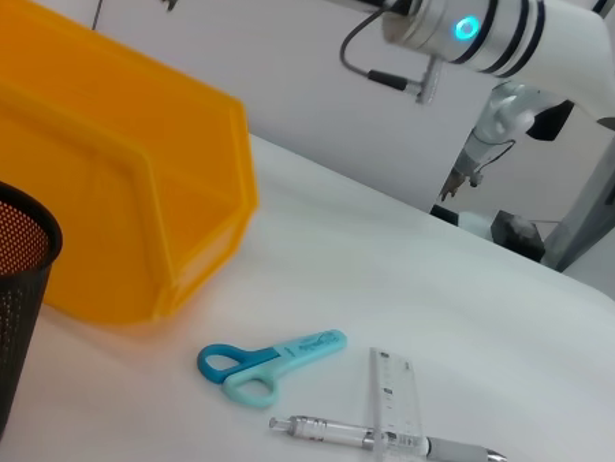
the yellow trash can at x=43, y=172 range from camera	17.0 in
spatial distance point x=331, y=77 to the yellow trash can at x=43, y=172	18.4 in
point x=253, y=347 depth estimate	20.3 in
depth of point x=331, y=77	33.5 in
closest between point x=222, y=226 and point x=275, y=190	point x=222, y=226
